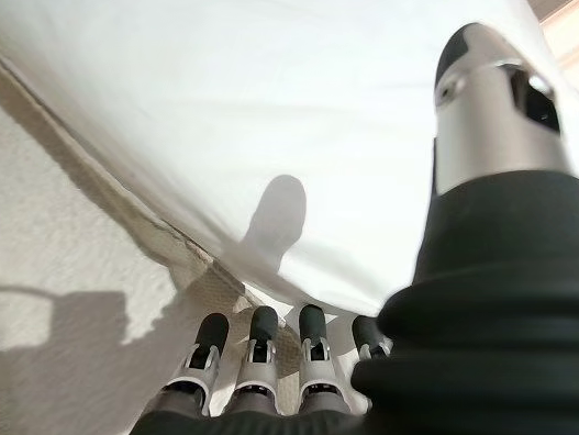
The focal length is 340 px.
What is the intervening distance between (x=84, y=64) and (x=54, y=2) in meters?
0.032

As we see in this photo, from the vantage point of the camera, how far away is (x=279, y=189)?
0.165 m

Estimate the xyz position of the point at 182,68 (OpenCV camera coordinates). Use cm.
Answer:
(-5.4, -7.5, 17.4)

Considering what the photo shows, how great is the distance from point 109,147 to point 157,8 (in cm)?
7.5

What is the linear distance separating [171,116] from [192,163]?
0.026 meters

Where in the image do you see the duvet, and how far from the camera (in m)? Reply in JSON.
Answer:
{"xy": [214, 97], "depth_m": 0.173}

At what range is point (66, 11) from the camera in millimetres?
166

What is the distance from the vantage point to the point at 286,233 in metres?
0.156

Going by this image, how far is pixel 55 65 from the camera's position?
166mm

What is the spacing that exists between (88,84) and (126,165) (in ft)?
0.140

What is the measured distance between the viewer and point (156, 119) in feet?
0.538

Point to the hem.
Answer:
(176, 240)

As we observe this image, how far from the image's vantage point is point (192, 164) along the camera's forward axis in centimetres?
16.0

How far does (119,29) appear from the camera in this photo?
170 millimetres

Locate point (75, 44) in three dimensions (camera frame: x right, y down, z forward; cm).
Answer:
(-10.3, -8.3, 16.6)

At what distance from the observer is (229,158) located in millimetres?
164
